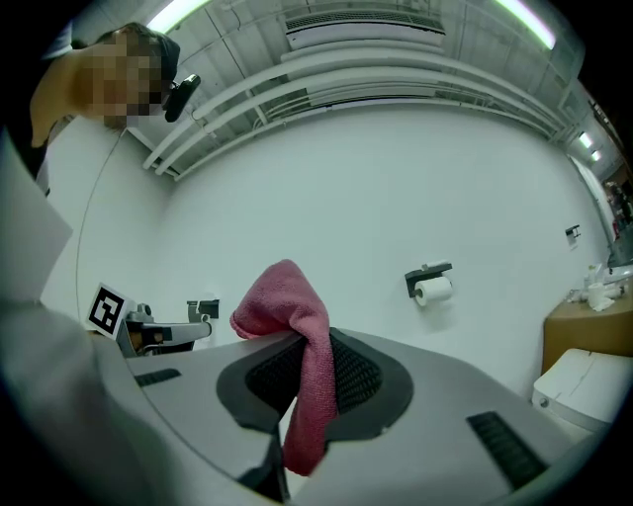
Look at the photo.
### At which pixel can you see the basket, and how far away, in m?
Can't see any basket

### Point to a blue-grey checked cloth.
Not visible

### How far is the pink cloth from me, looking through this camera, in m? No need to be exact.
0.09 m

